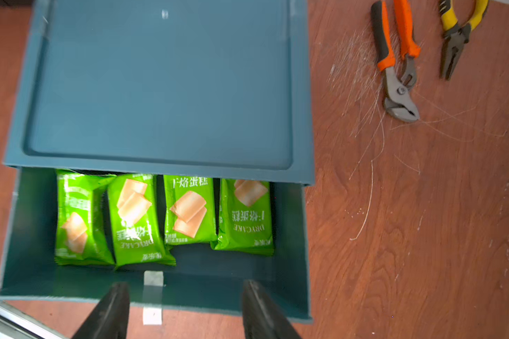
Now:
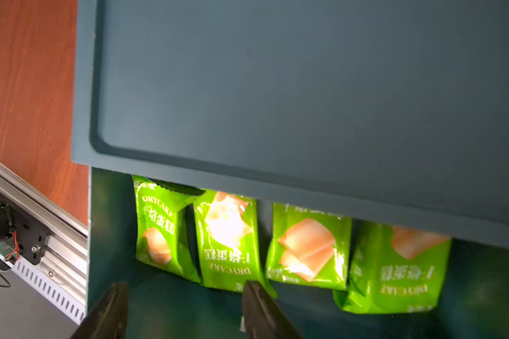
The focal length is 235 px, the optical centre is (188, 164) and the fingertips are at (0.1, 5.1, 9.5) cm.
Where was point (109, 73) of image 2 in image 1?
[42, 96]
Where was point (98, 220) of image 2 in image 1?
[22, 220]
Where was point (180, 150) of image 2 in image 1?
[93, 149]
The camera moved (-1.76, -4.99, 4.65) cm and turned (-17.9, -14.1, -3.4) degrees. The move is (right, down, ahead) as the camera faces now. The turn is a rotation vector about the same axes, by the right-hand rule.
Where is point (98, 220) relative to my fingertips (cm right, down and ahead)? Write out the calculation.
Same point in image 1: (22, 220)
Lens distortion: small
Corrected for the turn = (22, 220) rotated by (17.9, 14.1, 3.4) degrees = (99, 136)
Parallax in y = 136 - 220 = -84 px
Pixels from centre = 136 - 164 = -28 px
Depth = (focal length · move down - pixels from centre · move ahead) / parallax = (235 · (-4.99) - (-28) · 4.65) / (-84) = (-1172.65 - (-130.2)) / (-84) = -1042.45 / (-84) = 12.4 cm
Right of the camera ≈ -4.8 cm
Down from the camera ≈ 2.8 cm
Offset = (right, down, depth) - fingertips = (-4.8, 2.8, 12.4) - (0.1, 5.1, 9.5) = (-4.9, -2.3, 2.9) cm
Between the fingers? no
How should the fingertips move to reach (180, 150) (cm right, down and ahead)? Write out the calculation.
Same point in image 1: (93, 149)
Lens distortion: small
Corrected for the turn = (93, 149) rotated by (17.9, 14.1, 3.4) degrees = (155, 70)
Parallax in y = 70 - 150 = -80 px
Pixels from centre = 70 - 164 = -94 px
Depth = (focal length · move down - pixels from centre · move ahead) / parallax = (235 · (-4.99) - (-94) · 4.65) / (-80) = (-1172.65 - (-437.1)) / (-80) = -735.55 / (-80) = 9.2 cm
Right of the camera = (x - centre x) · depth / focal length = (180 - 188) · 9.2 / 235 = -0.3 cm
Down from the camera = (y - centre y) · depth / focal length = (150 - 164) · 9.2 / 235 = -0.5 cm
Offset = (right, down, depth) - fingertips = (-0.3, -0.5, 9.2) - (0.1, 5.1, 9.5) = (-0.4, -5.6, -0.3) cm
Between the fingers? no
